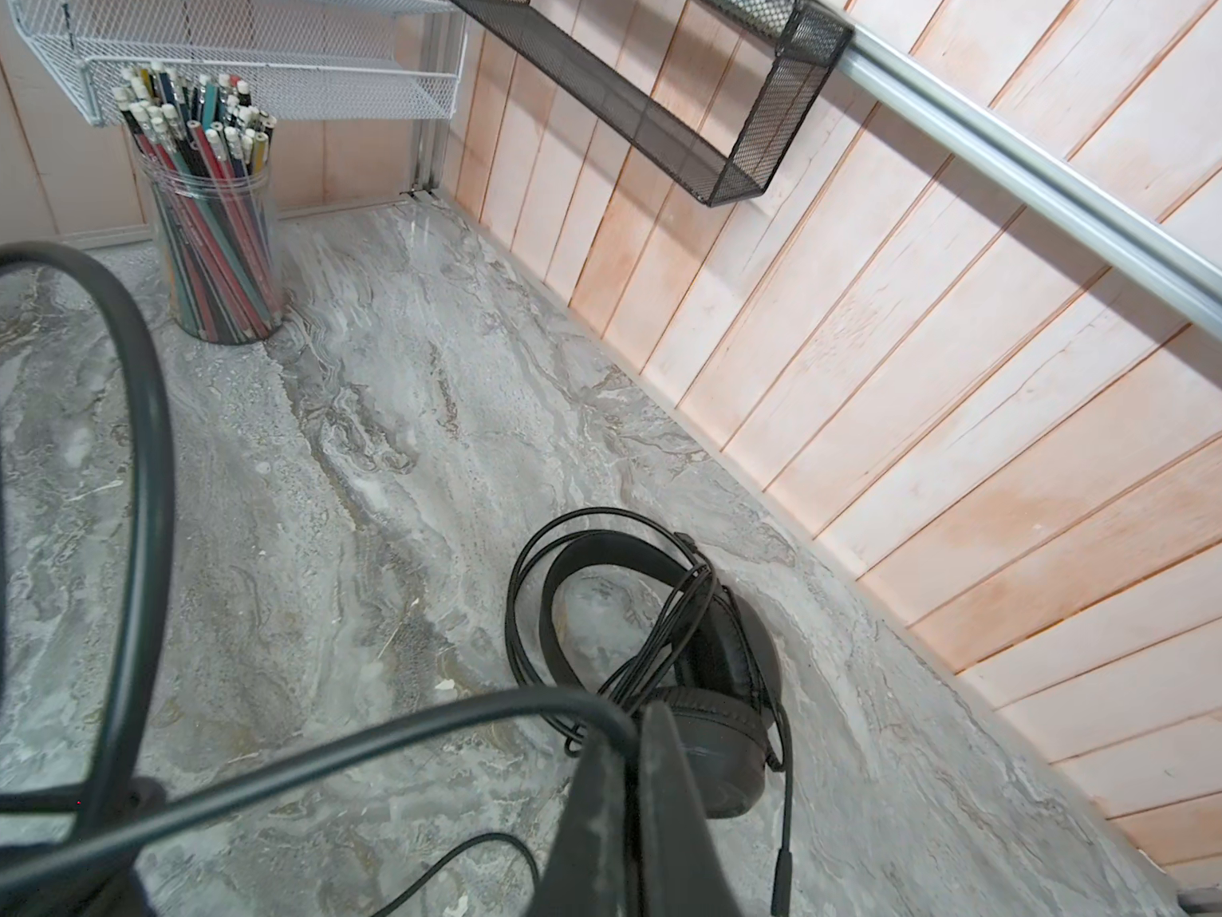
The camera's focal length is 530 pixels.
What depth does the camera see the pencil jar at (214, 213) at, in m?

0.402 metres

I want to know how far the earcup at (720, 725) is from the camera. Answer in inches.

13.1 inches

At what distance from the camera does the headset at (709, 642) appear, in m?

0.382 metres

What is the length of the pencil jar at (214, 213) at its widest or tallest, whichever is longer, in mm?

141 millimetres

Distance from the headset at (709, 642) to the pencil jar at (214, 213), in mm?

471 millimetres

